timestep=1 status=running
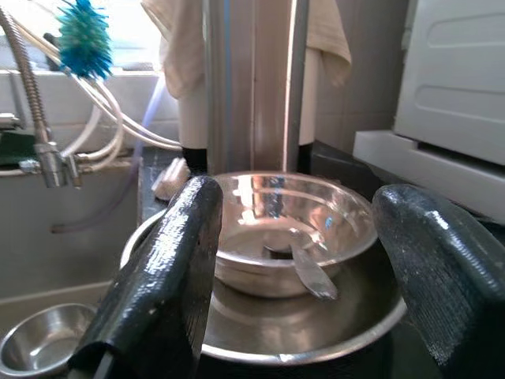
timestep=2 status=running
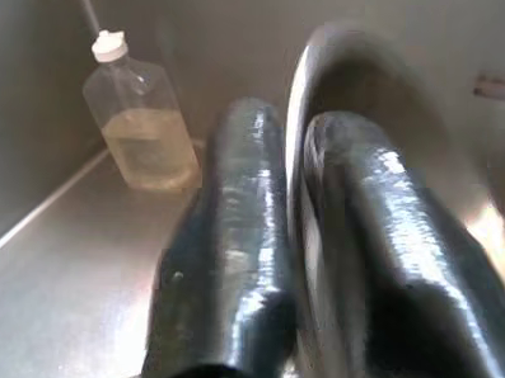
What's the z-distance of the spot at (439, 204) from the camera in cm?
6.7 centimeters

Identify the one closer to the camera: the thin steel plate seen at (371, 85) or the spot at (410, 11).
the thin steel plate seen at (371, 85)

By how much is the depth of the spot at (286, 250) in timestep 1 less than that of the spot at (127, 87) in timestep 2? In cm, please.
20.4 centimeters

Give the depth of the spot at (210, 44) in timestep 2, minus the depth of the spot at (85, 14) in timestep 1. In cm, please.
8.9 centimeters

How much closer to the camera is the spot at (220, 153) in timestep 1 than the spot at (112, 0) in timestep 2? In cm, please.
10.8 centimeters

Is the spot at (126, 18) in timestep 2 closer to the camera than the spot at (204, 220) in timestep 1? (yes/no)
no

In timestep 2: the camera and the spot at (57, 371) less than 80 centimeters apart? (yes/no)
yes

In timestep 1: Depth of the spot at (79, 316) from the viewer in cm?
46.2 centimeters

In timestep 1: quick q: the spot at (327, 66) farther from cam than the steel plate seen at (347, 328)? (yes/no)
yes

